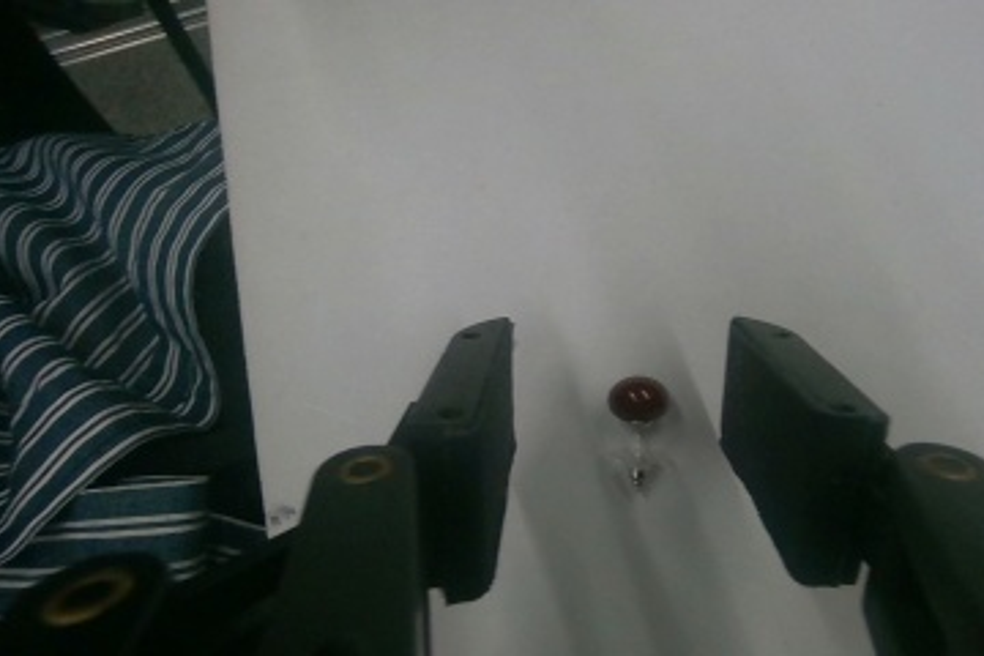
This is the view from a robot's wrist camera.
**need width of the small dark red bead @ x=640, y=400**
1.1 centimetres.

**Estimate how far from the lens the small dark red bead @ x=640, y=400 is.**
11.1 centimetres.

